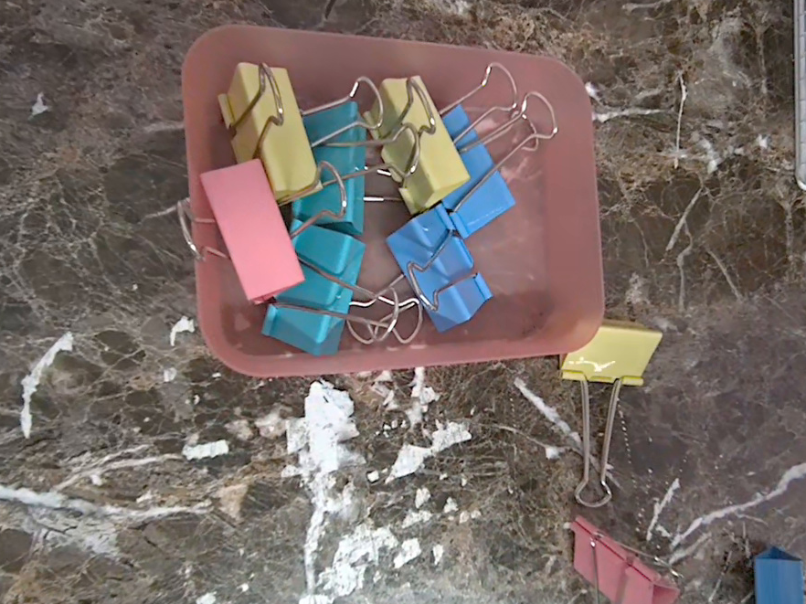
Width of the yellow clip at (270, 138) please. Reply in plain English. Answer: My estimate is 2.9 centimeters.
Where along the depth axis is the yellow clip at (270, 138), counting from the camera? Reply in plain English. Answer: Somewhere near 25.4 centimeters.
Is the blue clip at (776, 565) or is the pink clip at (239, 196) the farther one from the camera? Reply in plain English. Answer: The blue clip is further.
